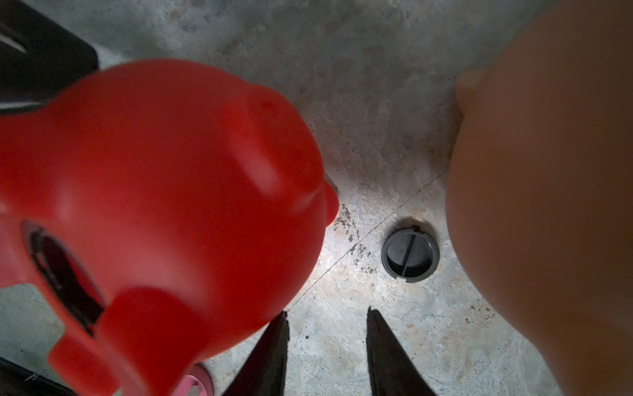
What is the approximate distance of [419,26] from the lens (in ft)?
0.390

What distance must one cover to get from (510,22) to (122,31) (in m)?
0.224

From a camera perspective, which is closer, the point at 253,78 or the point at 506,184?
the point at 506,184

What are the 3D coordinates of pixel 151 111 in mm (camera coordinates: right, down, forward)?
(-49, -23, 64)

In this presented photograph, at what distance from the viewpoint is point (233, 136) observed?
6.7cm

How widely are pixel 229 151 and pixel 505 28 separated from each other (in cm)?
14.7

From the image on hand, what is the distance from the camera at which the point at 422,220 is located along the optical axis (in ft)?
0.469

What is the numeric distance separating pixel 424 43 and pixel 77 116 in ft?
0.483

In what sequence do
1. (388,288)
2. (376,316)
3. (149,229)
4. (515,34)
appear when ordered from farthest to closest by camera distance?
(388,288) → (515,34) → (376,316) → (149,229)

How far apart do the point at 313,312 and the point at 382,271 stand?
0.062 m

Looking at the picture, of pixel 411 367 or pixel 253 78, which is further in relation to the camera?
pixel 253 78

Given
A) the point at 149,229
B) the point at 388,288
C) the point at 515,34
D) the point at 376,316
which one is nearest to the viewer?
the point at 149,229

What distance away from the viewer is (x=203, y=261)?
0.207 feet

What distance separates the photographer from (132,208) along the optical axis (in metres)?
0.059

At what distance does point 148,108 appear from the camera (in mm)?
64

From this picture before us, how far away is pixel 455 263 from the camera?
5.78 inches

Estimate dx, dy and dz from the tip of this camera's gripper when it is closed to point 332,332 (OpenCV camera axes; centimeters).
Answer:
(0.7, 4.8, 7.7)

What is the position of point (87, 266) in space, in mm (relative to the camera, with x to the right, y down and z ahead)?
(-64, 18, 60)

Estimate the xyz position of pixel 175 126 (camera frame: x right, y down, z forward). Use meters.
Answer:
(-0.043, -0.019, 0.064)

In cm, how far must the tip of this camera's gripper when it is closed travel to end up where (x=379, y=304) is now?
8.1

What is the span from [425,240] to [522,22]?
119 millimetres

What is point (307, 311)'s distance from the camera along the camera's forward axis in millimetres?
171

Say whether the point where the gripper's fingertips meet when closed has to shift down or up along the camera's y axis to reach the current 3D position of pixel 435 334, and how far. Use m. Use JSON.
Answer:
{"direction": "down", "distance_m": 0.044}

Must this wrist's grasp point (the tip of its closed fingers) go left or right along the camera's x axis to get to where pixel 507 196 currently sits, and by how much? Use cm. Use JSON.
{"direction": "right", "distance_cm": 5.3}

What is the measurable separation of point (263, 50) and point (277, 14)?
1.9 cm

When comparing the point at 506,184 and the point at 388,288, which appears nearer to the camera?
the point at 506,184

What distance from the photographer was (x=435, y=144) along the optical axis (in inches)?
5.18
